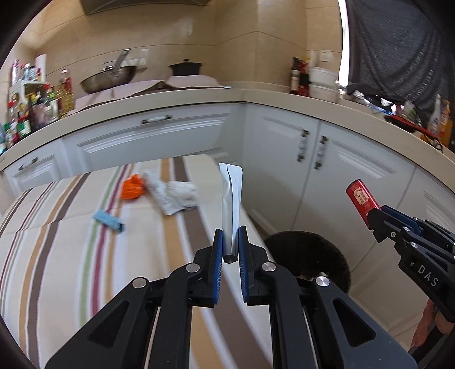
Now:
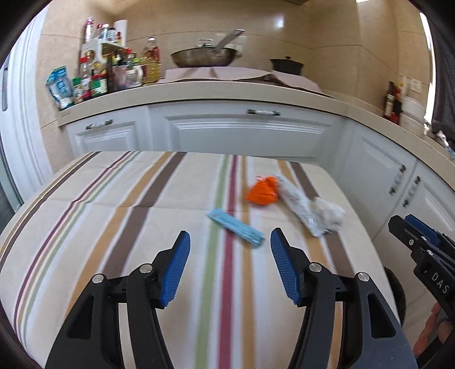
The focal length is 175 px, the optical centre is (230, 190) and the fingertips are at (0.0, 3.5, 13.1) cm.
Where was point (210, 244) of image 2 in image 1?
[92, 237]
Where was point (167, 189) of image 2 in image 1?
[73, 204]
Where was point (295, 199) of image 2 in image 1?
[154, 187]
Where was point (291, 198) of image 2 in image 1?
[153, 188]
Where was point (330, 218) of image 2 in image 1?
[178, 195]
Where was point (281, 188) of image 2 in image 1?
[147, 182]
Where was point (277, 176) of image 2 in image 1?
[144, 173]
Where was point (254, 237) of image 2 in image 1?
[115, 225]
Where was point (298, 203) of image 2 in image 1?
[156, 190]
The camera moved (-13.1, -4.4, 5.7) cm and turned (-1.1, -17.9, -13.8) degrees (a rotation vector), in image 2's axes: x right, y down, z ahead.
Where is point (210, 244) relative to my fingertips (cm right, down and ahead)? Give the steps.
Same point in image 1: (92, 237)
Lens distortion: too large to triangulate
Depth ≈ 20.5 cm
Right of the camera ≈ -2.3 cm
Down from the camera ≈ 6.6 cm
From the fingertips = (right, down, depth) - fingertips = (-2.3, 6.6, 20.5) - (0.0, 3.5, 13.1) = (-2.3, 3.1, 7.4) cm
Between the fingers? no
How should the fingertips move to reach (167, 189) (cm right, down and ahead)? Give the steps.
Same point in image 1: (73, 204)
Lens distortion: too large to triangulate
Depth ≈ 29.4 cm
Right of the camera ≈ -11.0 cm
Down from the camera ≈ -0.2 cm
From the fingertips = (right, down, depth) - fingertips = (-11.0, -0.2, 29.4) - (0.0, 3.5, 13.1) = (-11.0, -3.7, 16.3) cm
Between the fingers? no
